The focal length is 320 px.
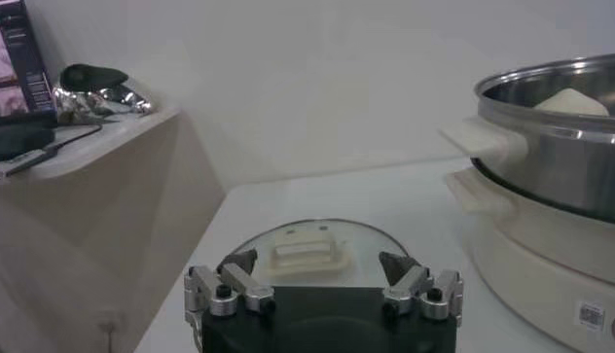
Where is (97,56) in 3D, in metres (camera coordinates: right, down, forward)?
(-0.440, -0.251, 0.667)

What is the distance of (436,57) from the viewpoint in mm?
619

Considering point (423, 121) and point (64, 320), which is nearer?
point (423, 121)

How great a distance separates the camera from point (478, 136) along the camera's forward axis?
279 mm

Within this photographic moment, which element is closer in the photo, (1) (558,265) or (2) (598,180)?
(2) (598,180)

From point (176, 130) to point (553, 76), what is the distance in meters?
0.679

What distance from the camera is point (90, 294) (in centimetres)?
93.5

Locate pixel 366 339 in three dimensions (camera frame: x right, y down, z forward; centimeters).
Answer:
(2.4, 6.6, 12.7)

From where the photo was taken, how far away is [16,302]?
3.023 ft

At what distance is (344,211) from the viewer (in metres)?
0.571

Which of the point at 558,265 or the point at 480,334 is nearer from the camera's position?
the point at 558,265

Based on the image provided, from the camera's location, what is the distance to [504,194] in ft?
0.939

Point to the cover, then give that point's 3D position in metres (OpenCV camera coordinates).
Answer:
(305, 253), at (-0.003, 0.099, 0.414)

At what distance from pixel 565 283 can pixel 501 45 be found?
0.499 meters

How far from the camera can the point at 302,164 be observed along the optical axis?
72.8 centimetres

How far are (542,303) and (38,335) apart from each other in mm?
1285

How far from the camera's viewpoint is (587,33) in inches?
22.69

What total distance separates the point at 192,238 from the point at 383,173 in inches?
20.22
